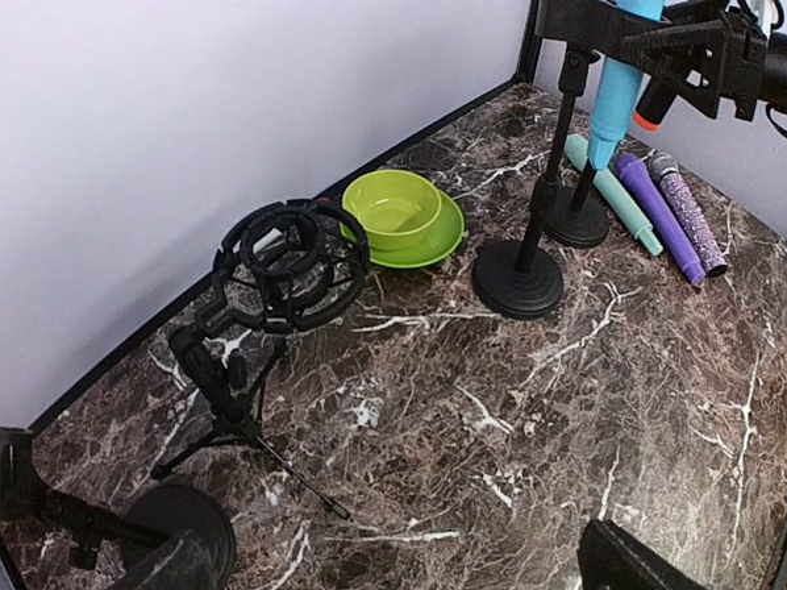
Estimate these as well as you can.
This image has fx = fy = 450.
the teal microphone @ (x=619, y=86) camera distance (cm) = 27.5
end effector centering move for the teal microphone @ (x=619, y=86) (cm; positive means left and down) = -16.7, -13.2
